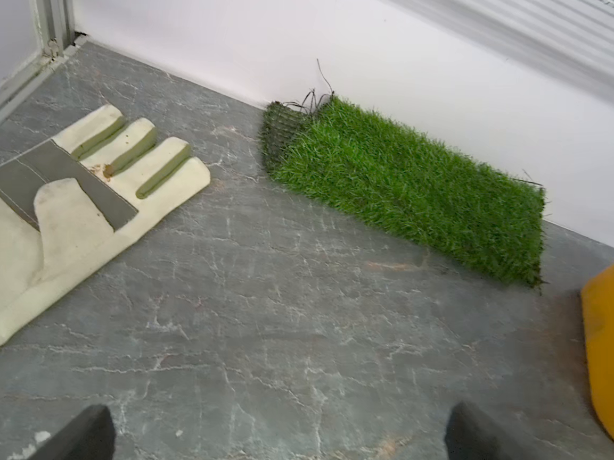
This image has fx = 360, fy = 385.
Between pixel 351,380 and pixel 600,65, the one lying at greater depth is pixel 600,65.
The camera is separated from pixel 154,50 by 47.5 cm.
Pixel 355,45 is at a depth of 46.2 cm.
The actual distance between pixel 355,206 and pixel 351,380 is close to 18.0 cm.
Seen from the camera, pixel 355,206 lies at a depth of 42.4 cm.
